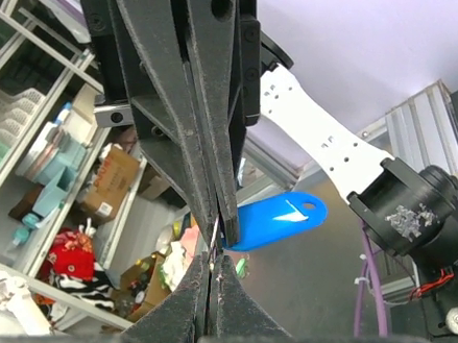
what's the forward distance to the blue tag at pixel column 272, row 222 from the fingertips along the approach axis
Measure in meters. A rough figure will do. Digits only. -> 0.01
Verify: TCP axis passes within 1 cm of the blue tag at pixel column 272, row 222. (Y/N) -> N
